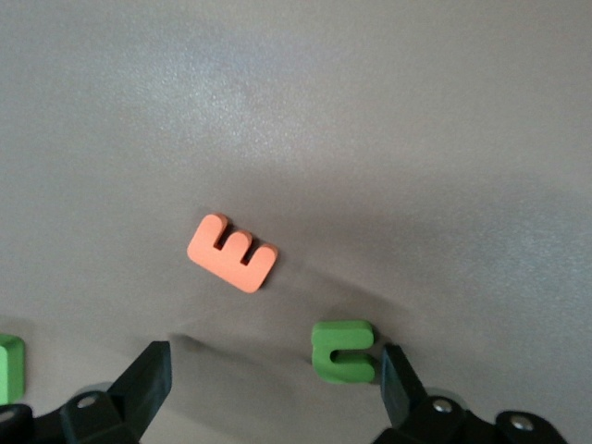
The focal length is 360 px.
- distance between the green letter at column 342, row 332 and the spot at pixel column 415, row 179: 2.5 in
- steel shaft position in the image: not in the image
